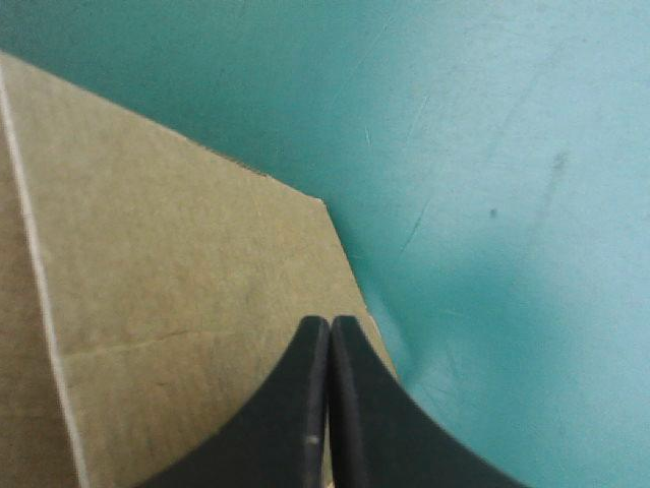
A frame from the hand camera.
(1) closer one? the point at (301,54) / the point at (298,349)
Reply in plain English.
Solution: Depth-wise, of the point at (301,54) and the point at (298,349), the nearer is the point at (298,349).
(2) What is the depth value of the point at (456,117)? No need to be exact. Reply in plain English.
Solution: The distance from the camera to the point at (456,117) is 10 inches.
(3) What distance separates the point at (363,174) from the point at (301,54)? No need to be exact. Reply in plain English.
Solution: As the crow flies, the point at (363,174) to the point at (301,54) is 3 inches.
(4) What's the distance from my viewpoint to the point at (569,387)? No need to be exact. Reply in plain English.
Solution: The point at (569,387) is at a depth of 9 inches.
